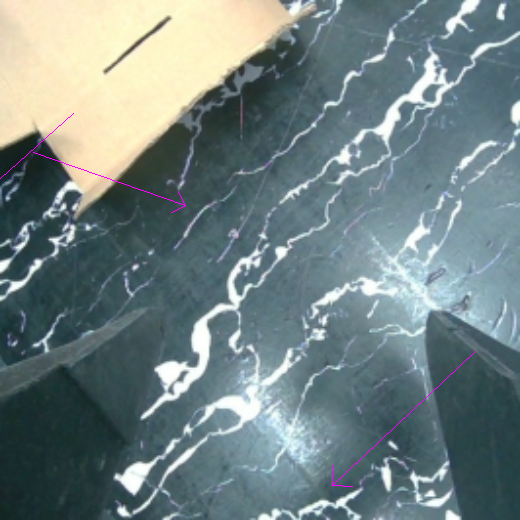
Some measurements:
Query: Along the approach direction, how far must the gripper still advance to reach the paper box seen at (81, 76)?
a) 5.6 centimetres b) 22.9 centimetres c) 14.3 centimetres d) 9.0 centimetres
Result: b
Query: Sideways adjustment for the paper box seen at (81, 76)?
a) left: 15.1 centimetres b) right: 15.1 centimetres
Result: a
